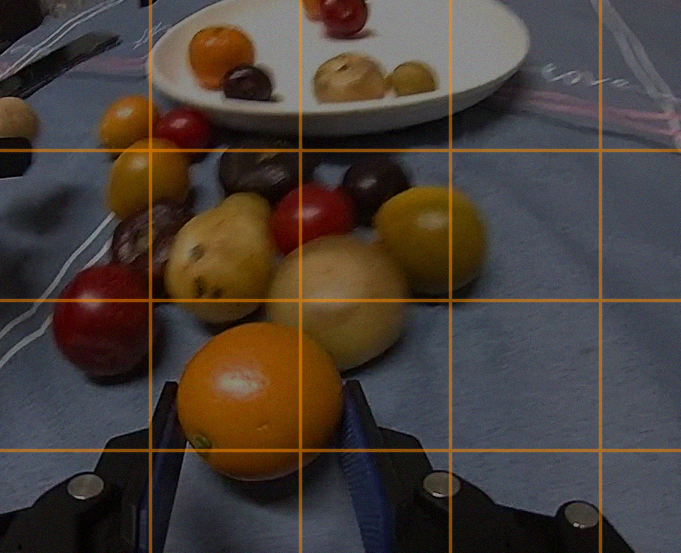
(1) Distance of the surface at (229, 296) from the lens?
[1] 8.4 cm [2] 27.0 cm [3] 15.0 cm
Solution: [3] 15.0 cm
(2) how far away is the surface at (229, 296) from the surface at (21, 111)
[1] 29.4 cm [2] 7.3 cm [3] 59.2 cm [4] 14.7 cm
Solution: [4] 14.7 cm
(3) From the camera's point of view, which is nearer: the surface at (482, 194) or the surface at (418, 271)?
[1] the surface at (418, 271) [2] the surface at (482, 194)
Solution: [1] the surface at (418, 271)
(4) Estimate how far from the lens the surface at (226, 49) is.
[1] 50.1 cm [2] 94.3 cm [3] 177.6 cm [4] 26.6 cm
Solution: [4] 26.6 cm
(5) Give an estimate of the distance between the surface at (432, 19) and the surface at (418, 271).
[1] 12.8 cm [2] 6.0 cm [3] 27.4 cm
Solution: [3] 27.4 cm
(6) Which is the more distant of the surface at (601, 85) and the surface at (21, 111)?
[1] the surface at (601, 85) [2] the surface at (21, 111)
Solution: [1] the surface at (601, 85)
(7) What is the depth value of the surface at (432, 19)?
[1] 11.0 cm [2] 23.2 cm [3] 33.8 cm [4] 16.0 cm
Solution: [3] 33.8 cm
